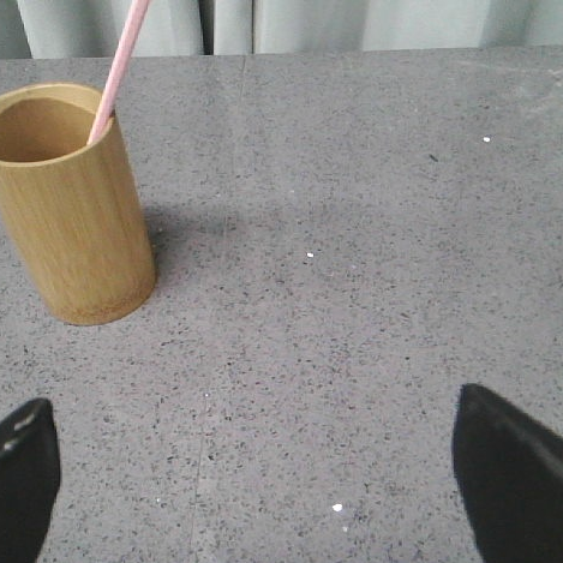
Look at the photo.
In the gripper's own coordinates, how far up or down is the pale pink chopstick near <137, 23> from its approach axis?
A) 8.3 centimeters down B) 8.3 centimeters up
B
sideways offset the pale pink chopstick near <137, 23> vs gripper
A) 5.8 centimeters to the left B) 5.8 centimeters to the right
A
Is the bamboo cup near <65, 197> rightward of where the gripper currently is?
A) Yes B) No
B
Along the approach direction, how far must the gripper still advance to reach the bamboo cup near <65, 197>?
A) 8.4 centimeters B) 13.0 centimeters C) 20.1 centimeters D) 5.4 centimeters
C
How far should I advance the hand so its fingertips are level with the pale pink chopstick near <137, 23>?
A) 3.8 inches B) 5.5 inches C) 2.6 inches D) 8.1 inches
D
